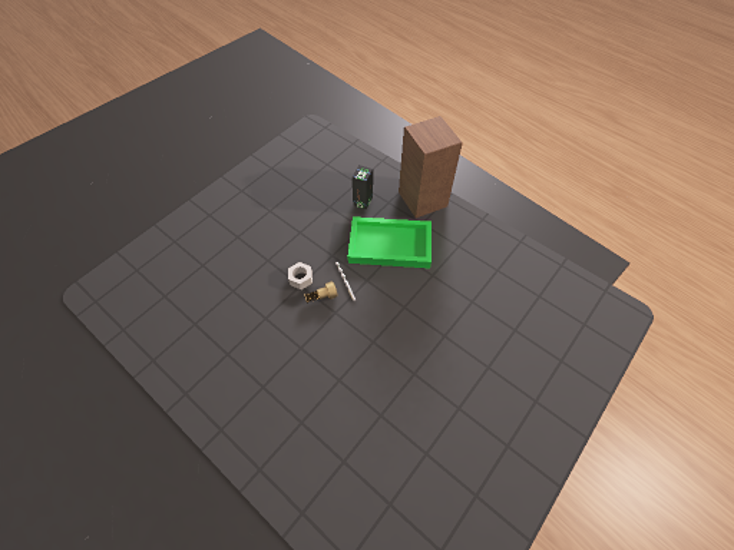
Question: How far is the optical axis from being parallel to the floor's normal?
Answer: approximately 32°

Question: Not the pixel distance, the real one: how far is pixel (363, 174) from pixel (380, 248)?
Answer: approximately 0.09 m

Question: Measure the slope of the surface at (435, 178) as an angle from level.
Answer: approximately 90°

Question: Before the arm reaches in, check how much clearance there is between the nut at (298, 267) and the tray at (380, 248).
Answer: approximately 0.04 m

